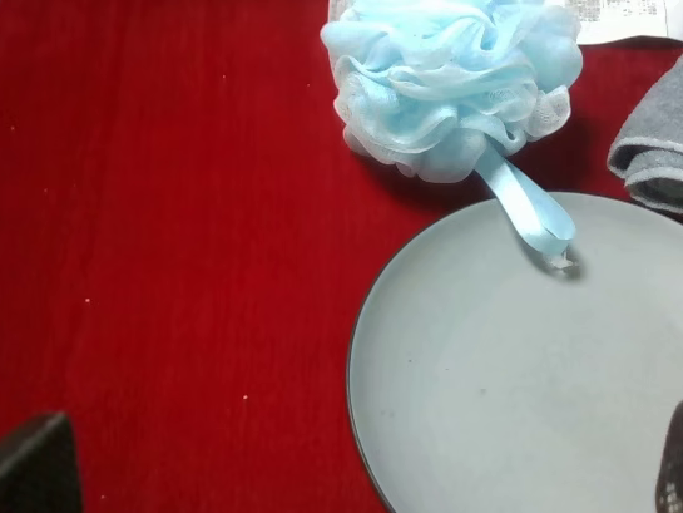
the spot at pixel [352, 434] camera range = 34.8 cm
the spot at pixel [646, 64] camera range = 50.2 cm
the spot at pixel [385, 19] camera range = 38.9 cm
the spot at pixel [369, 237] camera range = 42.8 cm
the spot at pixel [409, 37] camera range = 37.7 cm
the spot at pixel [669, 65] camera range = 50.1 cm
